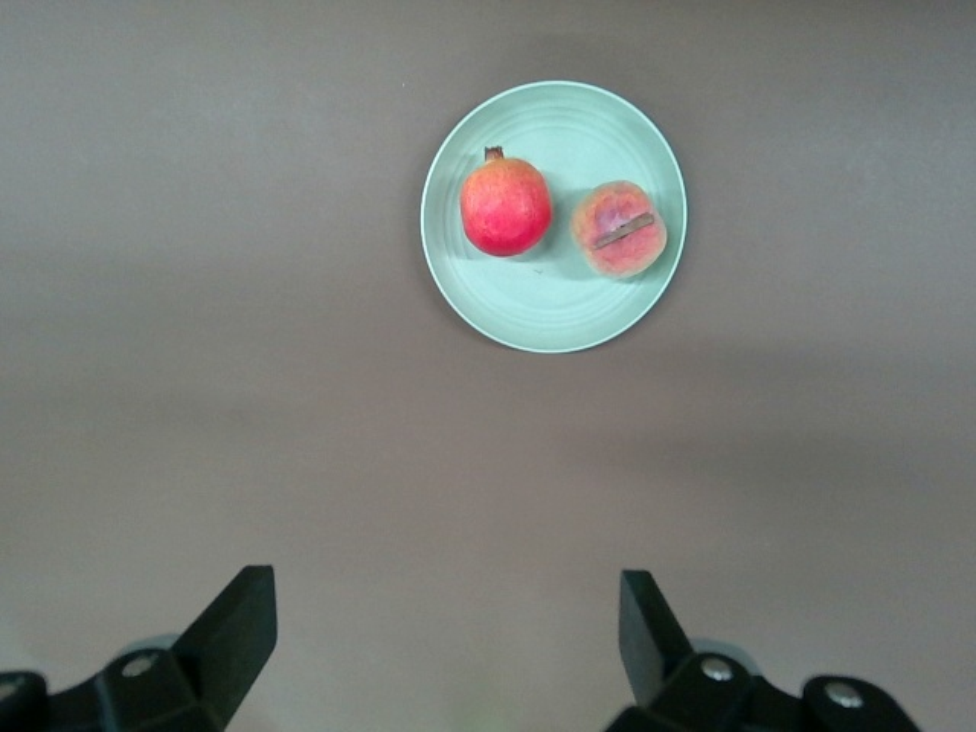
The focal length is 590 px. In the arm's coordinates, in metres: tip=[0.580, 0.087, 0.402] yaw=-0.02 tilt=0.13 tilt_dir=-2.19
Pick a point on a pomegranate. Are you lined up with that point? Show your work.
Pomegranate: pixel (507, 205)
Where the gripper would land: (506, 340)
Gap right in the picture ≈ 0.003 m
Gap up in the picture ≈ 0.117 m
Picture right, in the arm's axes = (cos(yaw), sin(yaw)) = (cos(-0.02), sin(-0.02)) = (1.000, -0.020)
Picture up, in the arm's axes = (-sin(yaw), cos(yaw)) = (0.020, 1.000)
Move = gap right · picture right + gap up · picture up = 0.003 · (1.000, -0.020) + 0.117 · (0.020, 1.000) = (0.005, 0.117) m
Target = tip + move = (0.580, 0.087) + (0.005, 0.117) = (0.585, 0.204) m
Distance to move = √(0.005² + 0.117²) = 0.117 m
Lined up (within 0.02 m)? 0.117 ≥ 0.02, so no
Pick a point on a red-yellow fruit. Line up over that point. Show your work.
Red-yellow fruit: pixel (618, 227)
Where the gripper would land: (506, 340)
Gap right in the picture ≈ 0.090 m
Gap up in the picture ≈ 0.100 m
Picture right, in the arm's axes = (cos(yaw), sin(yaw)) = (cos(-0.02), sin(-0.02)) = (1.000, -0.020)
Picture up, in the arm's axes = (-sin(yaw), cos(yaw)) = (0.020, 1.000)
Move = gap right · picture right + gap up · picture up = 0.090 · (1.000, -0.020) + 0.100 · (0.020, 1.000) = (0.092, 0.098) m
Target = tip + move = (0.580, 0.087) + (0.092, 0.098) = (0.672, 0.185) m
Distance to move = √(0.092² + 0.098²) = 0.134 m
Lined up before the move (within 0.02 m)? 0.134 ≥ 0.02, so no
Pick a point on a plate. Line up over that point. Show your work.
Plate: pixel (540, 301)
Where the gripper would land: (506, 340)
Gap right in the picture ≈ 0.030 m
Gap up in the picture ≈ 0.036 m
Picture right, in the arm's axes = (cos(yaw), sin(yaw)) = (cos(-0.02), sin(-0.02)) = (1.000, -0.020)
Picture up, in the arm's axes = (-sin(yaw), cos(yaw)) = (0.020, 1.000)
Move = gap right · picture right + gap up · picture up = 0.030 · (1.000, -0.020) + 0.036 · (0.020, 1.000) = (0.031, 0.035) m
Target = tip + move = (0.580, 0.087) + (0.031, 0.035) = (0.611, 0.122) m
Distance to move = √(0.031² + 0.035²) = 0.047 m
Lined up before the move (within 0.02 m)? 0.047 ≥ 0.02, so no
